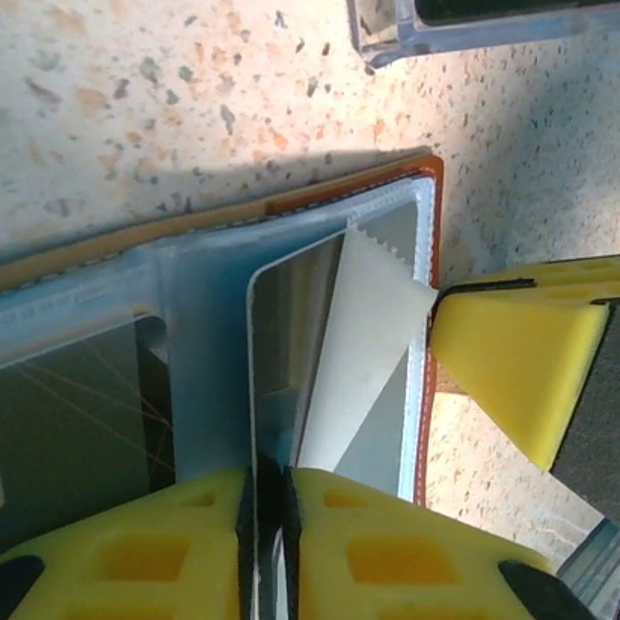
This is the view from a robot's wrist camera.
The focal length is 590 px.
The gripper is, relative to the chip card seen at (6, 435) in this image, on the right.
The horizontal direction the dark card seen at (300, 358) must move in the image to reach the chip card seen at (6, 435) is left.
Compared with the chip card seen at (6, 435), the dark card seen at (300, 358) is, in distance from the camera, farther.
